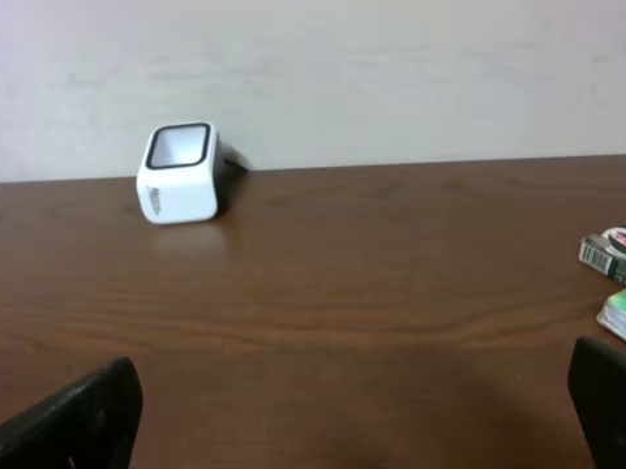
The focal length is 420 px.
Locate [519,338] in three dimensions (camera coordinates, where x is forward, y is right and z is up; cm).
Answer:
(30.7, 15.6, -7.8)

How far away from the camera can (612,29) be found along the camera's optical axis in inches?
18.83

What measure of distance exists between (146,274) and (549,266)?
390 mm

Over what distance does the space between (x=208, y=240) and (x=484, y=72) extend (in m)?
0.40

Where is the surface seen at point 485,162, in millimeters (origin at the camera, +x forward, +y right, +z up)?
(580, 244, 102)

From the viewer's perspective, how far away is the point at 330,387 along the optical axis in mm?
293

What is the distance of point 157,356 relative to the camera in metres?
0.34

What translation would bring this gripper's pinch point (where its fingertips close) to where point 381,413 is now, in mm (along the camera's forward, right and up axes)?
(175, 38, -81)

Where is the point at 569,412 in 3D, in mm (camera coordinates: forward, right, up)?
(253, 161, -112)

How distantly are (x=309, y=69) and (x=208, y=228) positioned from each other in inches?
9.54

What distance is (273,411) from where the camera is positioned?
28.3 cm

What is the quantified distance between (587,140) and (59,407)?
2.142 feet

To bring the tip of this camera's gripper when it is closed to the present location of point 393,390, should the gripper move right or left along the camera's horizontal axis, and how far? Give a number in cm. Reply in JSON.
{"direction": "right", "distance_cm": 4.8}

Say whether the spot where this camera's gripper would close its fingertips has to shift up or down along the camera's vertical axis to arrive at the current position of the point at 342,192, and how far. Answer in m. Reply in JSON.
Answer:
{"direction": "up", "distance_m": 0.089}

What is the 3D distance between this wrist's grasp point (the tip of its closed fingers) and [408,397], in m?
0.21

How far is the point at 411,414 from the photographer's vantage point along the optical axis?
26.6 cm

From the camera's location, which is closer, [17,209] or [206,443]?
[206,443]

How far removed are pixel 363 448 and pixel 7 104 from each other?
0.67 meters

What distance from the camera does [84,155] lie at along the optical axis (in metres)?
0.66

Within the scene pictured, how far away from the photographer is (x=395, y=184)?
1.802 feet

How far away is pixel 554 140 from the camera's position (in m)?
0.56

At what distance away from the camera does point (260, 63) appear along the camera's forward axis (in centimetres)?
55.1

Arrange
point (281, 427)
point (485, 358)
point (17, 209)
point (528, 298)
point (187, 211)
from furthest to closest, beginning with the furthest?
point (17, 209) > point (187, 211) > point (528, 298) > point (485, 358) > point (281, 427)

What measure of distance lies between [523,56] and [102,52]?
541 millimetres

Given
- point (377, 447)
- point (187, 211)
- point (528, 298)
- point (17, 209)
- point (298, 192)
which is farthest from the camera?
point (17, 209)

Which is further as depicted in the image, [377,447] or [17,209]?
[17,209]
